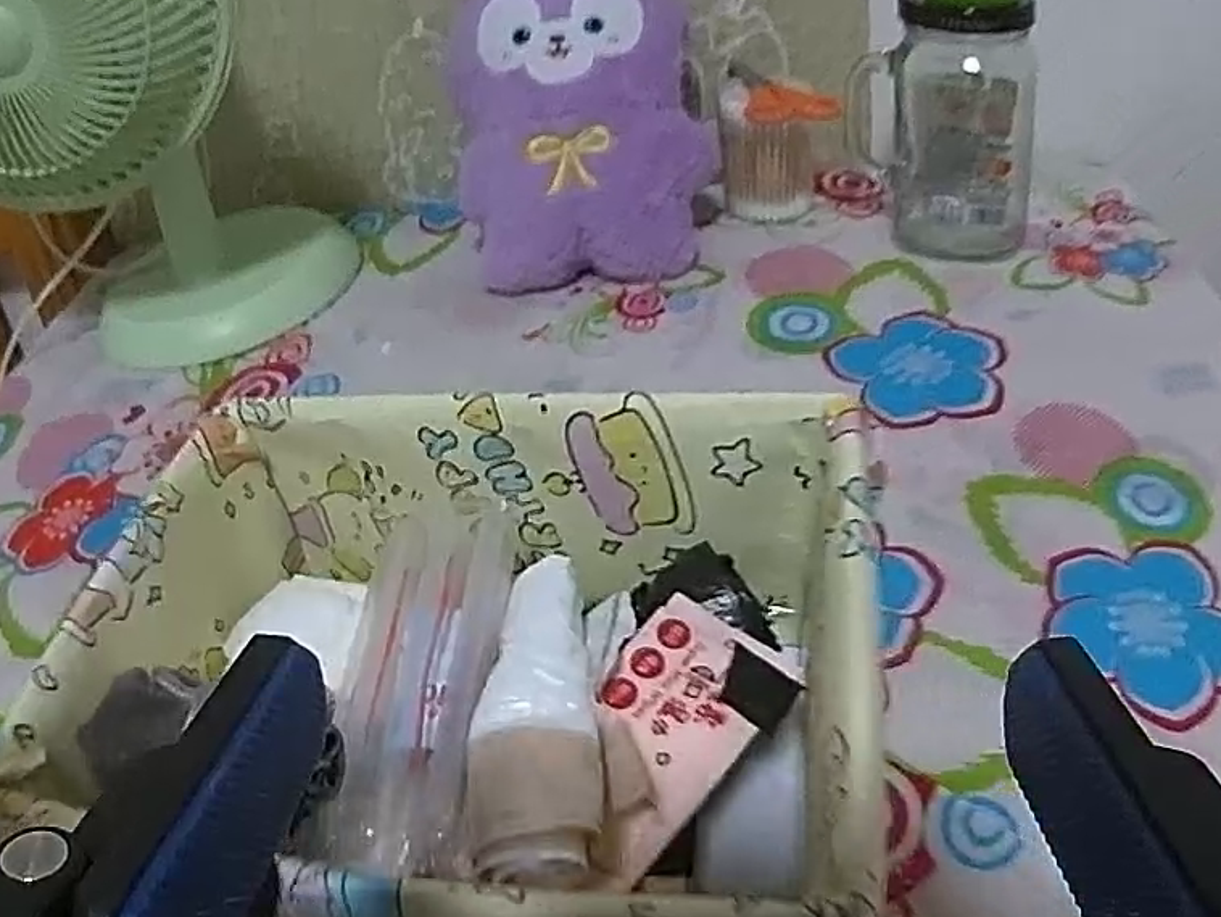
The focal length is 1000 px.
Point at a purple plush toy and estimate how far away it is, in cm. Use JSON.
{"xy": [567, 103], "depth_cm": 49.5}
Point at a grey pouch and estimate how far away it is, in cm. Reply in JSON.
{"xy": [140, 716], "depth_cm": 18.9}
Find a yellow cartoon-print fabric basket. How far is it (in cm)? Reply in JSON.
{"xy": [511, 418], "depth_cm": 27.5}
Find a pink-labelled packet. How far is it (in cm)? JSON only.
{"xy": [688, 700], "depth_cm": 23.0}
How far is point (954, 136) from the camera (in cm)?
47.4
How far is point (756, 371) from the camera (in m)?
0.447
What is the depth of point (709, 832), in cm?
22.5
